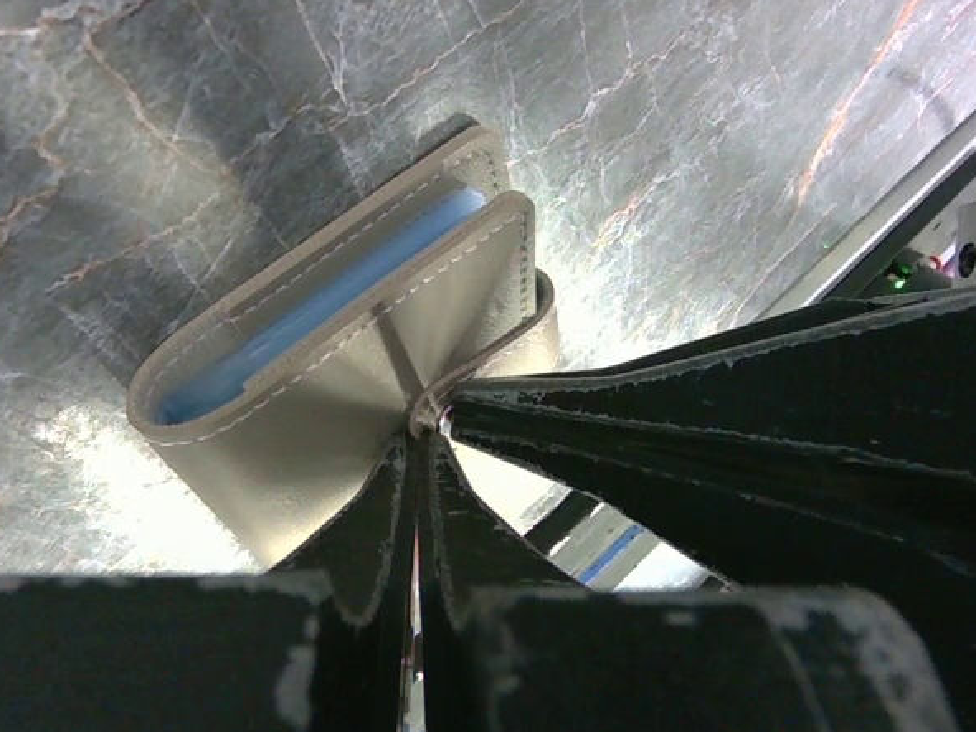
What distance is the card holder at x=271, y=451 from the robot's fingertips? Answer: About 3.8 centimetres.
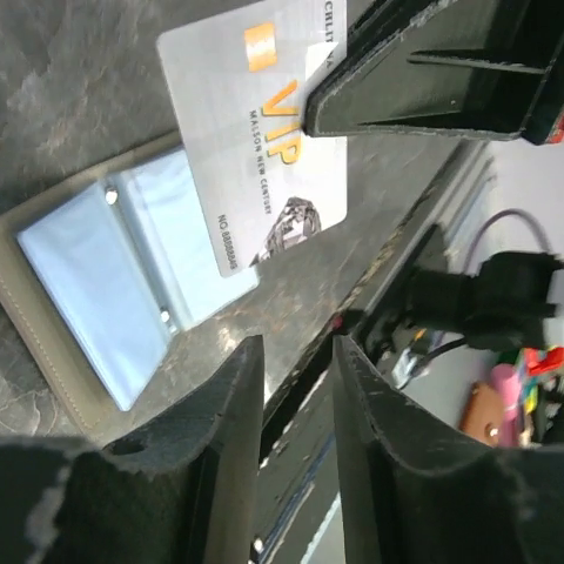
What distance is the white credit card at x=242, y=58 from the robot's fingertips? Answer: About 8.0 centimetres.
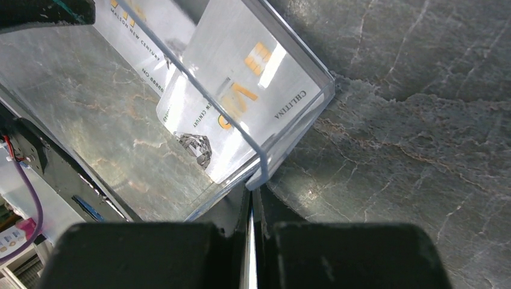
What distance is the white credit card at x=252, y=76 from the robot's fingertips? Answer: About 6.1 centimetres.
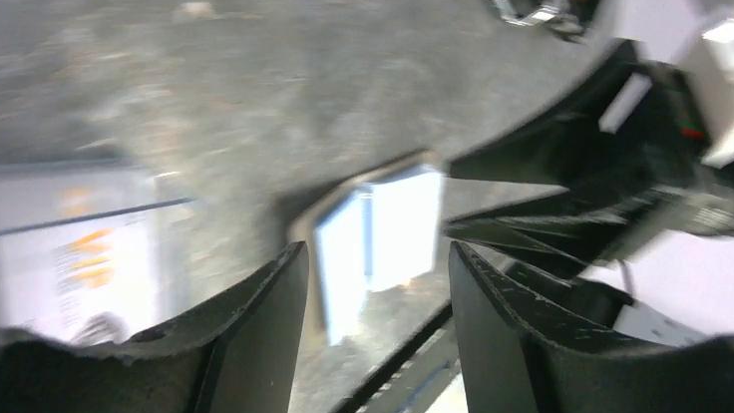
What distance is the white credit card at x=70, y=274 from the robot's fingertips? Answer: About 14.2 centimetres.
